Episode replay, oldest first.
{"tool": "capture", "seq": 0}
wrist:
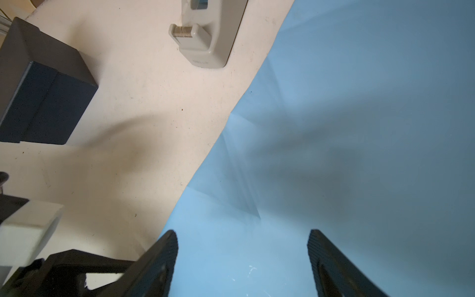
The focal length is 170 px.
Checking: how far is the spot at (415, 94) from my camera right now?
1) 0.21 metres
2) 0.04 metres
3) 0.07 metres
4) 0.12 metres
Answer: 4
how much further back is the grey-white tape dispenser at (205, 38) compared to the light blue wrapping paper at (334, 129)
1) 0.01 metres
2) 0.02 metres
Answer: 2
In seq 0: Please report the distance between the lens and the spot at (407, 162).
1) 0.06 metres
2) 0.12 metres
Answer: 2
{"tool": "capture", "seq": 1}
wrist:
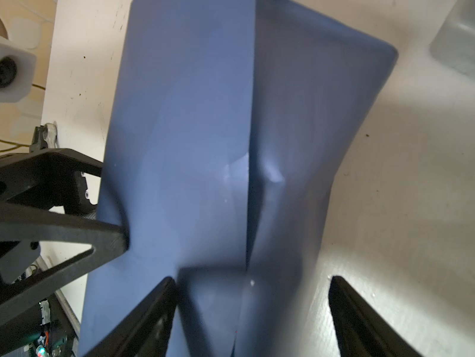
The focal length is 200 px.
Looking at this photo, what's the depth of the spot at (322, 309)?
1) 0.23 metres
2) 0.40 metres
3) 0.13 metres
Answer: 3
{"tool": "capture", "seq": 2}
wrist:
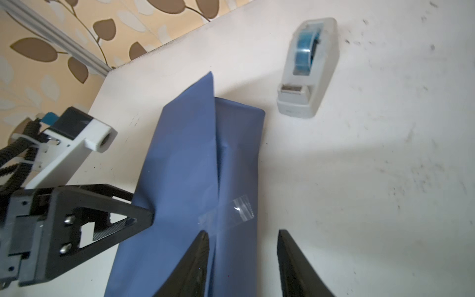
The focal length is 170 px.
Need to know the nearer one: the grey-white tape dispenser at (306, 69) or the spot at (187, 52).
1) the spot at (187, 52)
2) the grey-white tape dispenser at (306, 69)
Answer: 2
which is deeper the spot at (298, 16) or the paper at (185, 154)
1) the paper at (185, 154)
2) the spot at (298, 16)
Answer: 2
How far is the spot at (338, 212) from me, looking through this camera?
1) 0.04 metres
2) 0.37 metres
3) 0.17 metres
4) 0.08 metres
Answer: 3
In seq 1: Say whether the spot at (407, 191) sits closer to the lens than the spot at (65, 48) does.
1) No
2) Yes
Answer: 2
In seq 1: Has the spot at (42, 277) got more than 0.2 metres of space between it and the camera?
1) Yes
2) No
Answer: 2
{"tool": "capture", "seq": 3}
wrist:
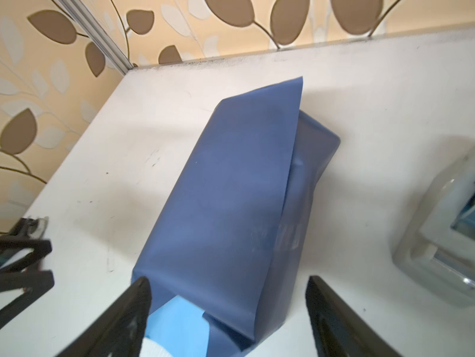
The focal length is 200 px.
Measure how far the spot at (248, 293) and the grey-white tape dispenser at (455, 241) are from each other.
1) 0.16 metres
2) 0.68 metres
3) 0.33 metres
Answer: 1
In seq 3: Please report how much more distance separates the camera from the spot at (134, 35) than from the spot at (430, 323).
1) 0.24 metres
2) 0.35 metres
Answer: 2
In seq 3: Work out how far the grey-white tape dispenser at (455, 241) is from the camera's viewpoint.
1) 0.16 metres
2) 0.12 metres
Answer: 1
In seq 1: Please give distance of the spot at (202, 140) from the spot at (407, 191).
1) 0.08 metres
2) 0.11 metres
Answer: 2
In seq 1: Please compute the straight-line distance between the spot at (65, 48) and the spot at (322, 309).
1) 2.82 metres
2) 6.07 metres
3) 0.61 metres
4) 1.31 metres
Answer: 3
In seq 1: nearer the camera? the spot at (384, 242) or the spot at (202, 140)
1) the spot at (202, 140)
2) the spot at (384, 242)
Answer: 1
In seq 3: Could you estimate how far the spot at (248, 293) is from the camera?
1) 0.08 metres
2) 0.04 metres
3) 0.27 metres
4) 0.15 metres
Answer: 4
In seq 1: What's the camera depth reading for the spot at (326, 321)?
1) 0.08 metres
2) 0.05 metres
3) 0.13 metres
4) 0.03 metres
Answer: 3
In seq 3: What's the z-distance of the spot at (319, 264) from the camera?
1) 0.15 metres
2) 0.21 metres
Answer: 2
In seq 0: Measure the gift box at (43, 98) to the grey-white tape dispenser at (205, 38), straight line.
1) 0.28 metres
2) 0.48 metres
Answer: 1
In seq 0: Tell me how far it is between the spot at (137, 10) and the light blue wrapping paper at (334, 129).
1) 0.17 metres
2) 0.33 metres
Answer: 2
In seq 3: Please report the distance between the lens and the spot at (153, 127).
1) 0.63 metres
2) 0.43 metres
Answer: 2
